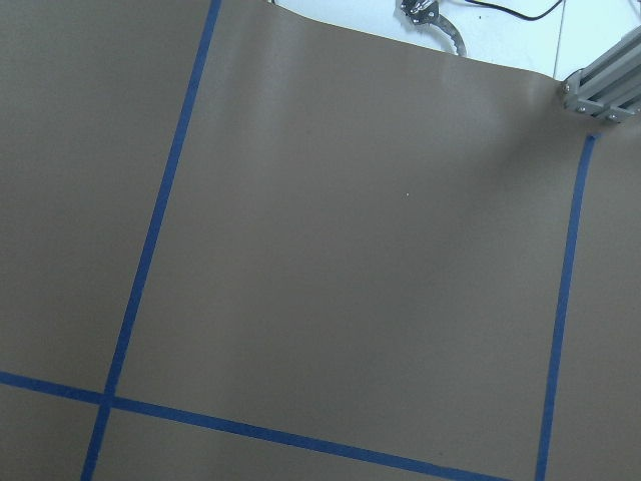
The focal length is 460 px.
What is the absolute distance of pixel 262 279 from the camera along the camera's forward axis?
1.422 feet

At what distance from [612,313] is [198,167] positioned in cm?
42.6

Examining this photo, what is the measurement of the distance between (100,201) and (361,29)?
375 millimetres

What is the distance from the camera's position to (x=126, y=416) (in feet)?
1.345

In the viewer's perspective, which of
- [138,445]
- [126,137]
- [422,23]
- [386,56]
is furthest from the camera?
[422,23]

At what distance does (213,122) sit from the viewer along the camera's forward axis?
17.63 inches

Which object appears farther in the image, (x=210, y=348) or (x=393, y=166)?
(x=393, y=166)

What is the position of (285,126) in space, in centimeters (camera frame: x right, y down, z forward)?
(-3.4, -11.3, 45.3)

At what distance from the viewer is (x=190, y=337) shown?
0.422m

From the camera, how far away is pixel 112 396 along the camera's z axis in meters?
0.411

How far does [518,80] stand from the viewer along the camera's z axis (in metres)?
0.477

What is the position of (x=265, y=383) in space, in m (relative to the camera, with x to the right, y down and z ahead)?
(-0.050, 0.128, 0.422)

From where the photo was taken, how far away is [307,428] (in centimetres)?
42.0

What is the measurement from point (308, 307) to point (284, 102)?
200mm

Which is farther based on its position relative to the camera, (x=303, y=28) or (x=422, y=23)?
(x=422, y=23)

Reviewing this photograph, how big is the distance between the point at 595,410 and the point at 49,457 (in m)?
0.501

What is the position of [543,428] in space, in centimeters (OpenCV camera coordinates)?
(21.0, 17.5, 43.7)

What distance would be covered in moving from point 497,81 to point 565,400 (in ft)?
1.053

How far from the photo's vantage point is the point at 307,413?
0.422 m

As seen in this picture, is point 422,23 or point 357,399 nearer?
point 357,399

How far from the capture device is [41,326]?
41.4 cm

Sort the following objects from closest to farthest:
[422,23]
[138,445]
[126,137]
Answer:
[138,445], [126,137], [422,23]

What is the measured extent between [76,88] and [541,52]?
549mm
